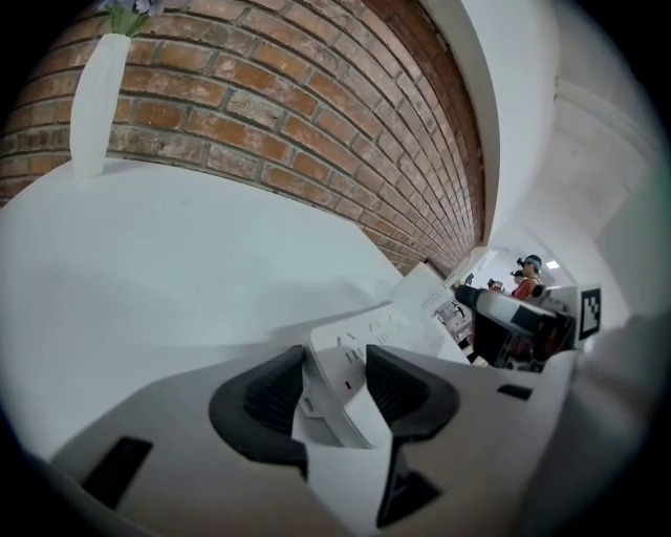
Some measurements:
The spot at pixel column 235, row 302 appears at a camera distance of 127 mm.
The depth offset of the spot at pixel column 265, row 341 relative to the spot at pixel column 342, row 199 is -360 mm.
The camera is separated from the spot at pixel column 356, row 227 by 547 mm.
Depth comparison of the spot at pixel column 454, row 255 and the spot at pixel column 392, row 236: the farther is the spot at pixel column 454, row 255.
